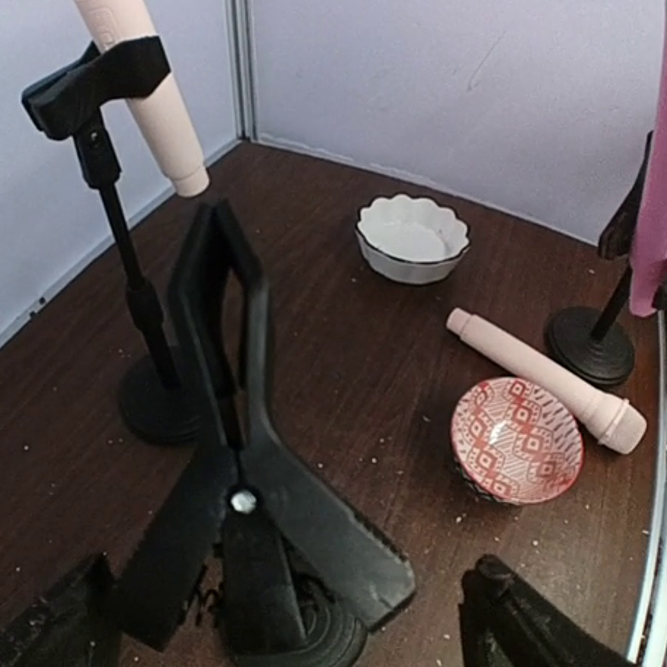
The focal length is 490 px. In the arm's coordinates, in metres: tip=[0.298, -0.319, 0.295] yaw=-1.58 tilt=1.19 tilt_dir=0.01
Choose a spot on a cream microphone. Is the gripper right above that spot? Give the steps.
Cream microphone: at (618, 426)
Spot straight below the gripper: (291, 586)
Offset right in the image ≈ 0.292 m
Offset up in the image ≈ 0.175 m
Image right, in the arm's axes = (cos(yaw), sin(yaw)) = (cos(-1.58), sin(-1.58)) = (-0.009, -1.000)
Image up, in the arm's axes = (-sin(yaw), cos(yaw)) = (1.000, -0.009)
Move = offset right × image right + offset up × image up = 0.292 × (-0.009, -1.000) + 0.175 × (1.000, -0.009) = (0.172, -0.294) m
Target = tip + move = (0.298, -0.319) + (0.172, -0.294) = (0.470, -0.613) m
Length of the move = √(0.172² + (-0.294)²) = 0.341 m
Lined up (within 0.02 m)? 0.341 ≥ 0.02, so no
